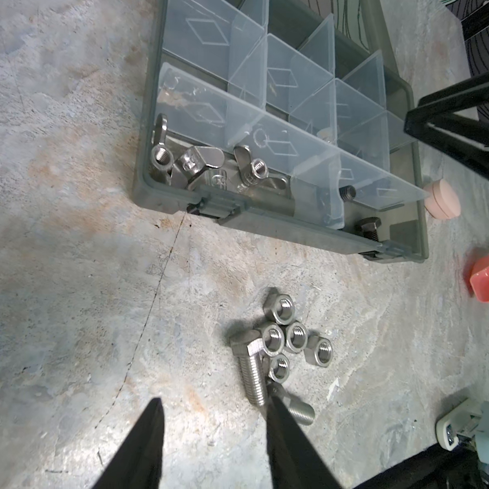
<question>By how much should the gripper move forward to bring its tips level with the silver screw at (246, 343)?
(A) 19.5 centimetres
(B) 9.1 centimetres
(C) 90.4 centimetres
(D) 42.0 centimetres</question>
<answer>(B)</answer>
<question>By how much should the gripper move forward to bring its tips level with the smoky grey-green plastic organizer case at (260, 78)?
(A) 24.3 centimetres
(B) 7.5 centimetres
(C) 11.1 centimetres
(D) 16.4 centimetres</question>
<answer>(D)</answer>
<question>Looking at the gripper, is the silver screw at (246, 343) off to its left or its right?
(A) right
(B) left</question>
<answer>(A)</answer>
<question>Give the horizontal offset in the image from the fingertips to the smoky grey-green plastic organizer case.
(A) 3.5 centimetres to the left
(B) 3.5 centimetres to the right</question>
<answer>(B)</answer>
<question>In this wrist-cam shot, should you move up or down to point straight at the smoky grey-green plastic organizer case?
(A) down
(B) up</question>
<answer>(B)</answer>
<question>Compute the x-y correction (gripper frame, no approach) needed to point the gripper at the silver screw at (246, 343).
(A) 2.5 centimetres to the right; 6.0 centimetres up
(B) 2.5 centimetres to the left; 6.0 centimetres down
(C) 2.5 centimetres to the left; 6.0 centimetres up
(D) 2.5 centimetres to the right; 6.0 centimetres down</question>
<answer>(D)</answer>
